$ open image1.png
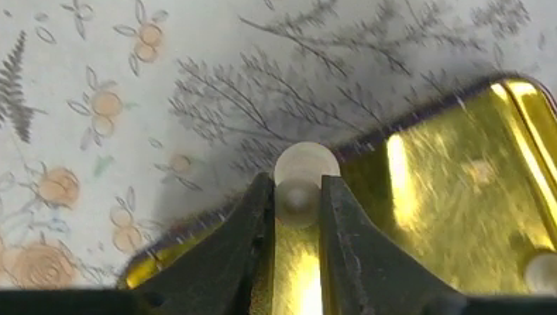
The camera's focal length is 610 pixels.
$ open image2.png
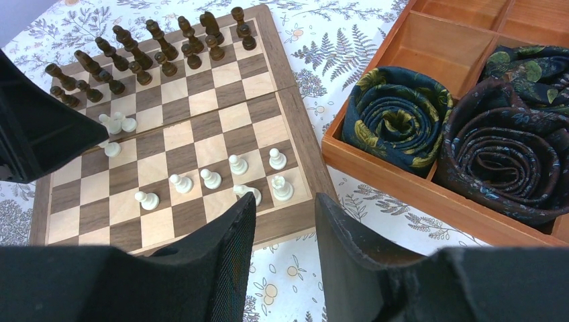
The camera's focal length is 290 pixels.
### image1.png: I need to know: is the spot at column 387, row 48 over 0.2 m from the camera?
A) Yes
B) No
A) Yes

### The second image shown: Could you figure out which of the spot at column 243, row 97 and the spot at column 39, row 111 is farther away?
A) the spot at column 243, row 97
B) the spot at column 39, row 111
A) the spot at column 243, row 97

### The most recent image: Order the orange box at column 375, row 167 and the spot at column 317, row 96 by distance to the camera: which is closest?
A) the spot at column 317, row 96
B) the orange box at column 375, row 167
B) the orange box at column 375, row 167

